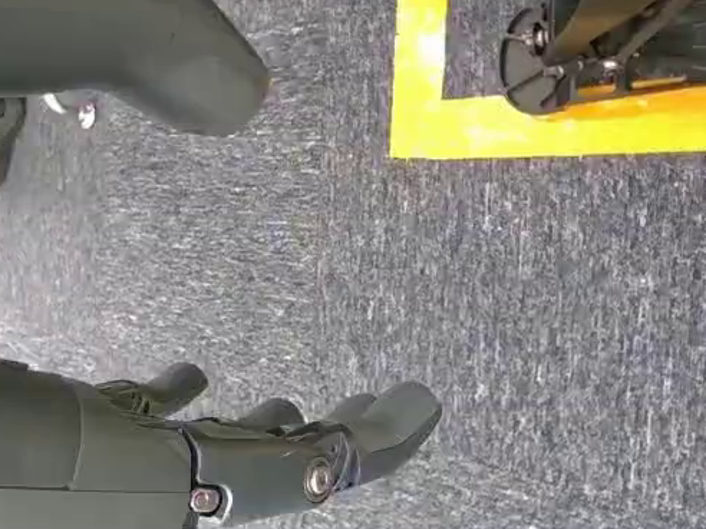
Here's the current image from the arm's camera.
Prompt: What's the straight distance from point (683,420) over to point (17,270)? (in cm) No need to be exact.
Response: 105

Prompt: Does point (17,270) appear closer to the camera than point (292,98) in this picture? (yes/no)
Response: no

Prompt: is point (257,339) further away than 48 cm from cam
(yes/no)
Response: yes

